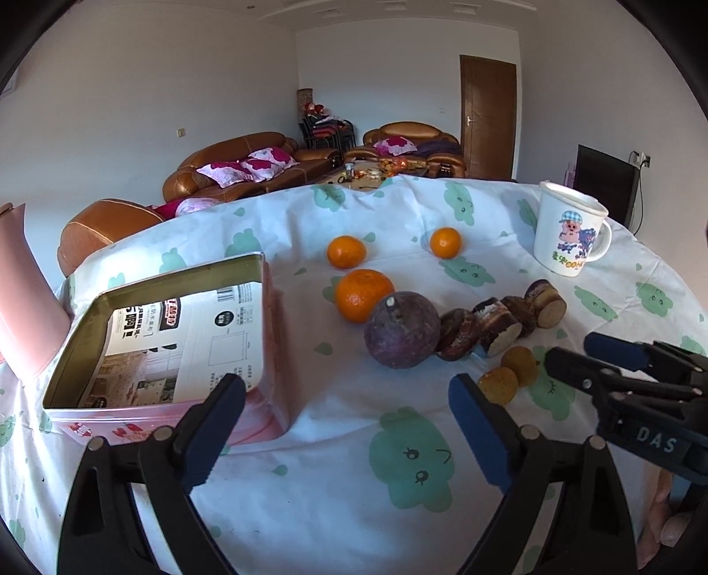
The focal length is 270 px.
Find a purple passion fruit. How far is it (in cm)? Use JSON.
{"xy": [402, 330], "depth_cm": 15.3}
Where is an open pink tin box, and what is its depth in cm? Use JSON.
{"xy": [176, 335], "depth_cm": 21.1}
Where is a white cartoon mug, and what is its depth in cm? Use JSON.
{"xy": [568, 230], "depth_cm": 22.0}
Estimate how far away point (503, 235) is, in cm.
31.5
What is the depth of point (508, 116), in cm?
285.1
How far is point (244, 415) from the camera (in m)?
0.121
